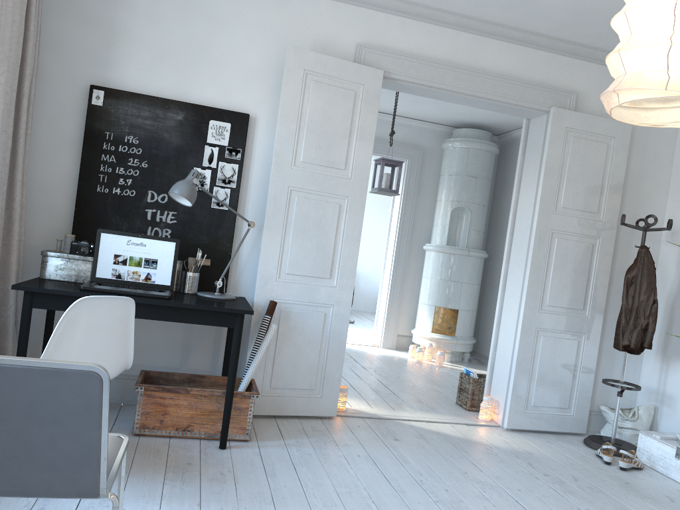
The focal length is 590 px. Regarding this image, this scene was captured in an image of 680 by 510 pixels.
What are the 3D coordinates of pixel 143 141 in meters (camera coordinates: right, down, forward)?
(-1.20, -0.76, 3.59)

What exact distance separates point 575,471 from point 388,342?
378 centimetres

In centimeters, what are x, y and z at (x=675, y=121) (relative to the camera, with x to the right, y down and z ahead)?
(91, -39, 160)

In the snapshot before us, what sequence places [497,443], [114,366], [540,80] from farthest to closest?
[540,80]
[497,443]
[114,366]

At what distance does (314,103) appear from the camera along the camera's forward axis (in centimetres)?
373

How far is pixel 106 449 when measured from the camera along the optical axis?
1447mm

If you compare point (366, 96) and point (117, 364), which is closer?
point (117, 364)

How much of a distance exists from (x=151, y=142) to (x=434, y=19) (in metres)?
2.05

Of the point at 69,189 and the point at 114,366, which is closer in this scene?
the point at 114,366

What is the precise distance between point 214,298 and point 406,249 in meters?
4.13

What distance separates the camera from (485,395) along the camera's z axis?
4603 millimetres

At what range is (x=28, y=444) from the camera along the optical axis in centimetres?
140

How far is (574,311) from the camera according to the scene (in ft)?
14.2

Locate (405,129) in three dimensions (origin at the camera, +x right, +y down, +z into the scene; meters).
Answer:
(0.80, -1.67, 7.19)

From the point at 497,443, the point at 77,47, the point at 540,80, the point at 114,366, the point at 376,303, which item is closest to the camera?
the point at 114,366

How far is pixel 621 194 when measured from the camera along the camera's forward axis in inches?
172

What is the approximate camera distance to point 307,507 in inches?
102

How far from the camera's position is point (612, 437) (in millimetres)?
4166

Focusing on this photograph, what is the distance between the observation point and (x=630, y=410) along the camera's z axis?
4.42m

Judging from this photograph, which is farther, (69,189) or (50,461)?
(69,189)

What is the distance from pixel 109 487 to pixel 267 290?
2209mm

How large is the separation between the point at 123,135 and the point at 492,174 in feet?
15.2

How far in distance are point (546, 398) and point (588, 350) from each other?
48 centimetres
